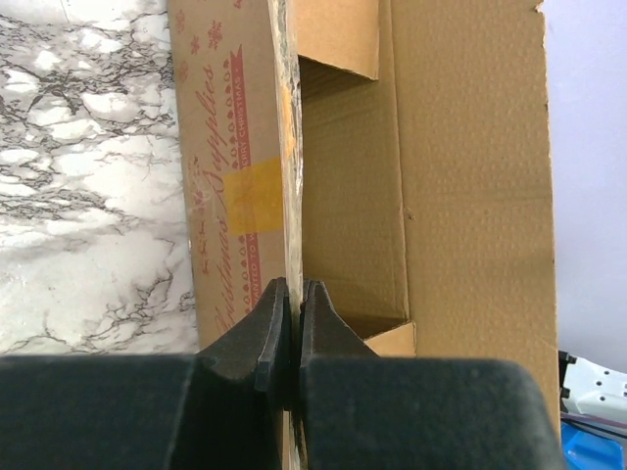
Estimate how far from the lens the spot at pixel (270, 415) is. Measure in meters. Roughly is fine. ~0.07m.
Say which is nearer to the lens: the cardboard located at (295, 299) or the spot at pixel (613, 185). The cardboard located at (295, 299).
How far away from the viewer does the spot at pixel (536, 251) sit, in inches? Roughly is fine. ~10in.
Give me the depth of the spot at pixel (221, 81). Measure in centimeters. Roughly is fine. ~26cm.
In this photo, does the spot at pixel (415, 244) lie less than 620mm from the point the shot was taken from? Yep.
